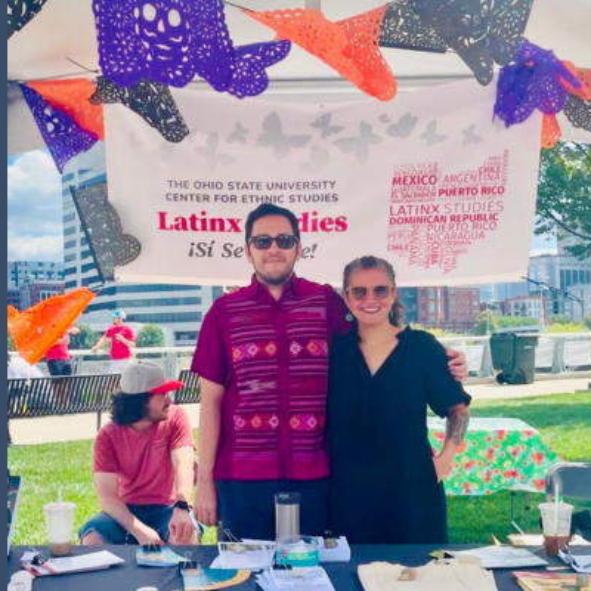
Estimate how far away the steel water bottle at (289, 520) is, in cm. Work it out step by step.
Endpoints: (287, 492), (287, 541)
Physical size ≈ 14.9 cm
Size in the image = 541 - 492 = 49 px
Focal length ≈ 860 px
Depth = focal length * physical size / size in the image = 860 * 14.9 / 49 = 261.5 cm
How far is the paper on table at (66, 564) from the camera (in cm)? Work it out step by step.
Endpoints: (22, 566), (124, 560)
Physical size ≈ 26.6 cm
Size in the image = sqrt((124 - 22)^2 + (566 - 560)^2) = 102 px
Depth = focal length * physical size / size in the image = 860 * 26.6 / 102 = 224.3 cm
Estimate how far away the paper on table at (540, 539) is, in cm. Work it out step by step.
Endpoints: (508, 540), (586, 540)
Physical size ≈ 24.5 cm
Size in the image = 586 - 508 = 78 px
Depth = focal length * physical size / size in the image = 860 * 24.5 / 78 = 270.1 cm
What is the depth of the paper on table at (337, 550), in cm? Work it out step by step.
Endpoints: (318, 549), (350, 549)
Physical size ≈ 8.6 cm
Size in the image = 350 - 318 = 32 px
Depth = focal length * physical size / size in the image = 860 * 8.6 / 32 = 231.1 cm
